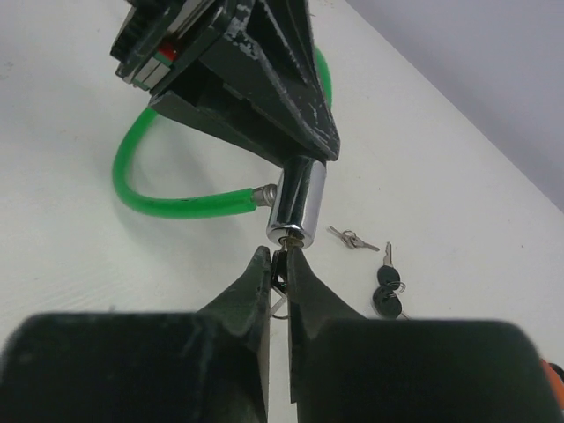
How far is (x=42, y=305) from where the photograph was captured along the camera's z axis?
219mm

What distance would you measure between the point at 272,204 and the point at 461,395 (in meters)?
0.135

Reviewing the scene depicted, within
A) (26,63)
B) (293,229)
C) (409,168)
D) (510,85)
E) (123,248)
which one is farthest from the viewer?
(510,85)

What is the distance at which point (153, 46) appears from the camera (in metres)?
0.119

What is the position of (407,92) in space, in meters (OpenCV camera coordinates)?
(0.200, -0.196, 0.548)

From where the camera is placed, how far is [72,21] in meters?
0.372

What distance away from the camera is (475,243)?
400mm

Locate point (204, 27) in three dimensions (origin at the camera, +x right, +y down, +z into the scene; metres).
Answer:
(-0.025, -0.060, 0.109)

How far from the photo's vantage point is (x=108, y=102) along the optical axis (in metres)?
0.328

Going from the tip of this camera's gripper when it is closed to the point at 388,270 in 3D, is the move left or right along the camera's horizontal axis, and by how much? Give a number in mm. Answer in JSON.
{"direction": "right", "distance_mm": 101}

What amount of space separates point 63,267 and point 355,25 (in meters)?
0.612

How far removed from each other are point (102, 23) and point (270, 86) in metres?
0.371

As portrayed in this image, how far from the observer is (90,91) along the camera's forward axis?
32.8 cm

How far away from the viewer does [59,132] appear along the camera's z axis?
292 millimetres

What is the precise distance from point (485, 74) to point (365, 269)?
1.407 ft

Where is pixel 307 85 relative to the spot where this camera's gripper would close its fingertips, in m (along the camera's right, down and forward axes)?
(0.013, -0.076, 0.005)

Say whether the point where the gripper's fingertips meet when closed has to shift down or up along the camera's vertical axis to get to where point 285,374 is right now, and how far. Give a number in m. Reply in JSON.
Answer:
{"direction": "down", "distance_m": 0.099}

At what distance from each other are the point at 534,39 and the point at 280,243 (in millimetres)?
552

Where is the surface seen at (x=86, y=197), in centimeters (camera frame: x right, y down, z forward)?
(-15.5, -1.3, 26.9)

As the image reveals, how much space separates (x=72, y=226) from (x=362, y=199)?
274 mm

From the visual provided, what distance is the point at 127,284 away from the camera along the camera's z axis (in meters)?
0.244

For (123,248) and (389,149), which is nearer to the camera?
(123,248)

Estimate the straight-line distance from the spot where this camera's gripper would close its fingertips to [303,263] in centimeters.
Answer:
2.8

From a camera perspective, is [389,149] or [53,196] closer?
[53,196]

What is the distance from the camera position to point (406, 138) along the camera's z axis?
472 millimetres

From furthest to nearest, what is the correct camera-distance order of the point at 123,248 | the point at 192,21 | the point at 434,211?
1. the point at 434,211
2. the point at 123,248
3. the point at 192,21

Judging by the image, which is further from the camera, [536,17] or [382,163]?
[536,17]
